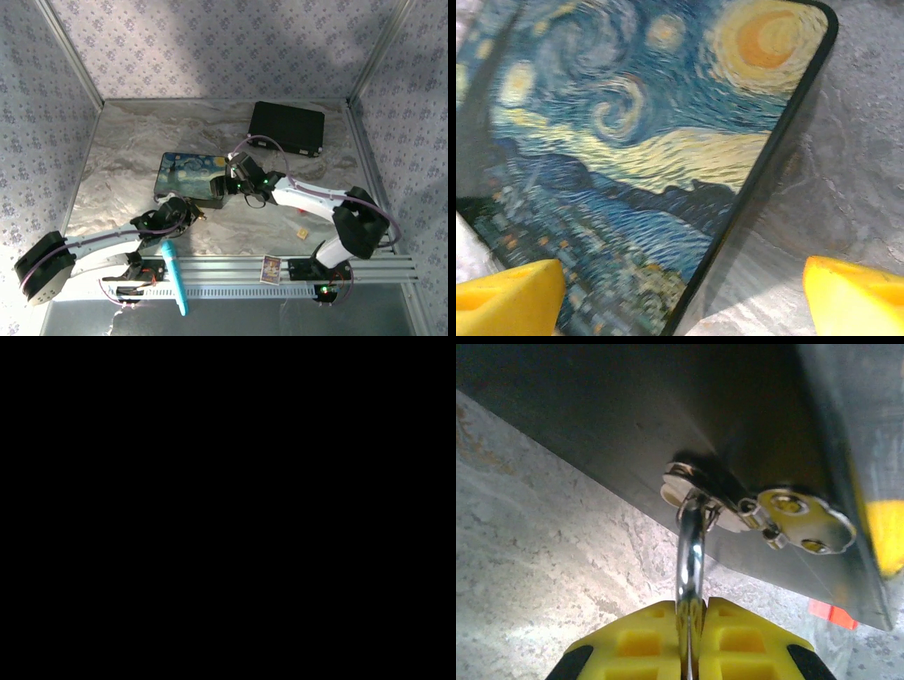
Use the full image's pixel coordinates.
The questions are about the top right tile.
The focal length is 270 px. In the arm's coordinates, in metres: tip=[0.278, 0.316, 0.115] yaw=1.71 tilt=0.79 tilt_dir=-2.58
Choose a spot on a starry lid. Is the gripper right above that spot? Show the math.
Starry lid: at (631, 140)
Spot straight below the gripper: (696, 268)
Error right in the picture ≈ -0.030 m
Error up in the picture ≈ 0.056 m
Picture right, in the arm's axes = (cos(yaw), sin(yaw)) = (cos(1.71), sin(1.71)) = (-0.139, 0.990)
Picture up, in the arm's axes = (-sin(yaw), cos(yaw)) = (-0.990, -0.139)
Move = error right · picture right + error up · picture up = -0.030 · (-0.139, 0.990) + 0.056 · (-0.990, -0.139) = (-0.051, -0.037) m
Target = tip + move = (0.278, 0.316) + (-0.051, -0.037) = (0.227, 0.279) m
Distance to move = √((-0.051)² + (-0.037)²) = 0.063 m
Lined up (within 0.02 m)? 0.063 ≥ 0.02, so no
